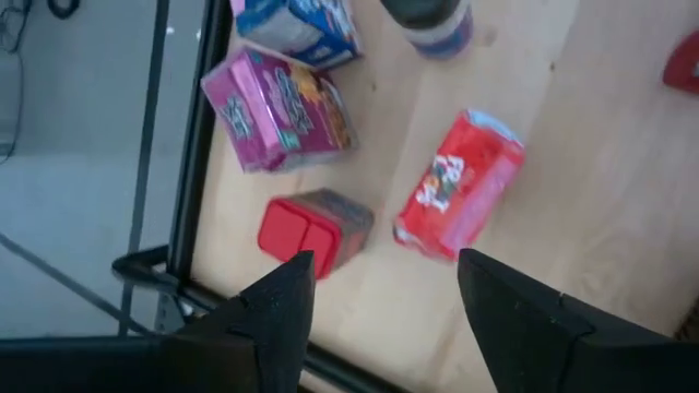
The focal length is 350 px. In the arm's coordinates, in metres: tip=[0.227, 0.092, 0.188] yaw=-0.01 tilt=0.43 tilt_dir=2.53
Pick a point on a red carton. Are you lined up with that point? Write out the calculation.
Red carton: pixel (459, 199)
Where the gripper would land: (420, 226)
Error right in the image ≈ 0.017 m
Error up in the image ≈ 0.013 m
Image right, in the arm's axes = (cos(yaw), sin(yaw)) = (cos(-0.01), sin(-0.01)) = (1.000, -0.010)
Image up, in the arm's axes = (-sin(yaw), cos(yaw)) = (0.010, 1.000)
Move = error right × image right + error up × image up = 0.017 × (1.000, -0.010) + 0.013 × (0.010, 1.000) = (0.017, 0.013) m
Goal = tip + move = (0.227, 0.092) + (0.017, 0.013) = (0.244, 0.105) m
Distance to move = √(0.017² + 0.013²) = 0.021 m
Lined up (within 0.02 m)? 0.021 ≥ 0.02, so no
